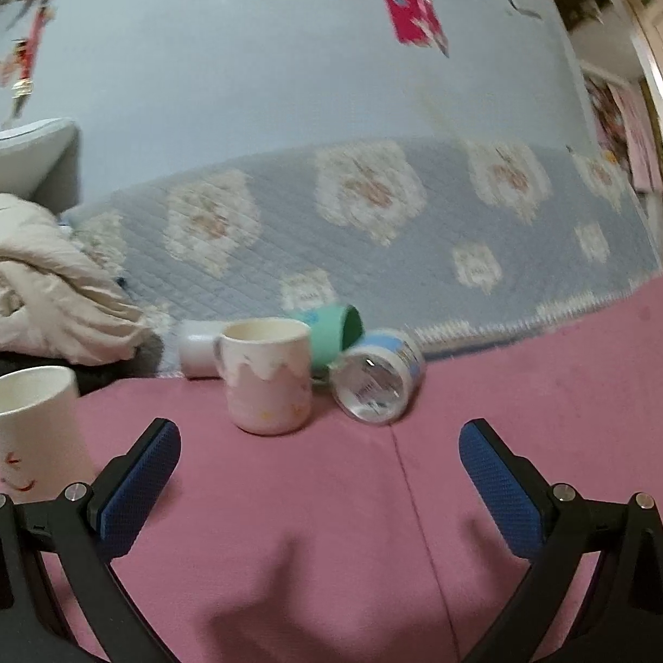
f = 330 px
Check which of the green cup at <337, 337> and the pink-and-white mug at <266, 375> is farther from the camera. the green cup
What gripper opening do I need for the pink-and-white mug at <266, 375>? around 7.9 centimetres
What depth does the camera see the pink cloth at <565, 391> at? around 26.2 centimetres
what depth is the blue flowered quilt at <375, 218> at around 54.0 centimetres
